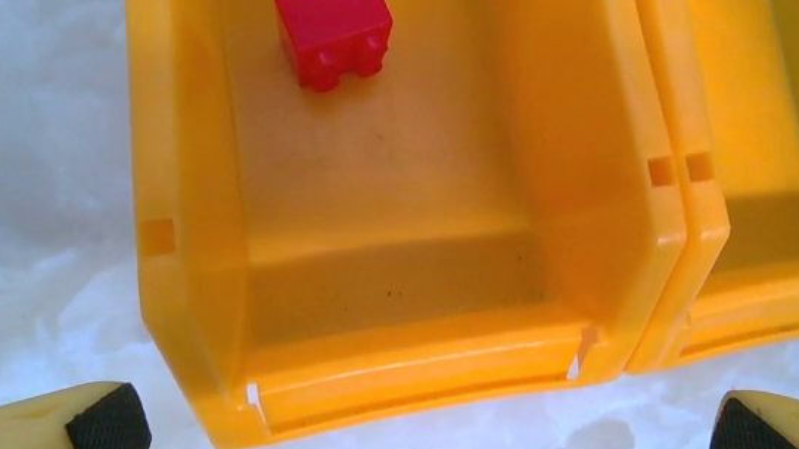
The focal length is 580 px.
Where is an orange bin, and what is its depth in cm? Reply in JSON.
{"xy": [453, 228], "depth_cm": 20.5}
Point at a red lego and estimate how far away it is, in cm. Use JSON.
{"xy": [335, 19], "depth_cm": 17.6}
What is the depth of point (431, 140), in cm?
20.9
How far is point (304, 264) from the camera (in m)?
0.196
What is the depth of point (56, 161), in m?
0.190
